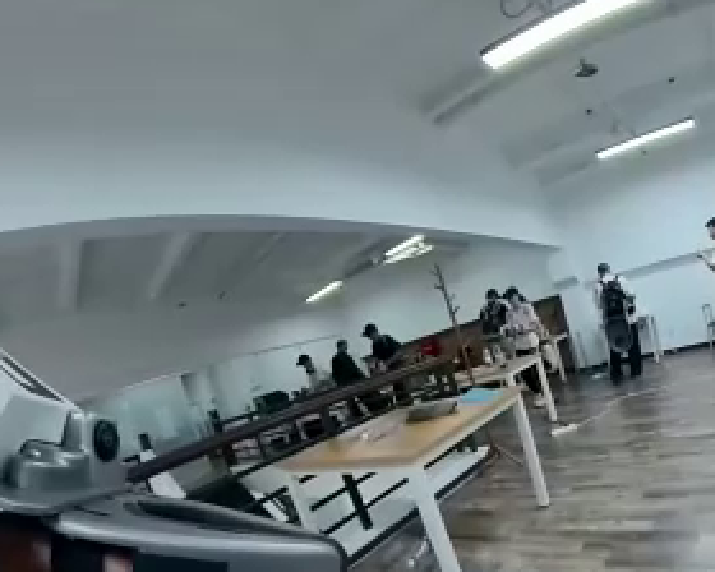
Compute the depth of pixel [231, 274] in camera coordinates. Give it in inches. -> 267.2in
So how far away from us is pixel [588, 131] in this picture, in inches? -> 173.5in
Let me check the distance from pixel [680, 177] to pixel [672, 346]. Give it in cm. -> 258.8cm
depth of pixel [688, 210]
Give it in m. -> 4.260m
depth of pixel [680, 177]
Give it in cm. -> 434.1cm
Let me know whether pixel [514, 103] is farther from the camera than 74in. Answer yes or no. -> yes
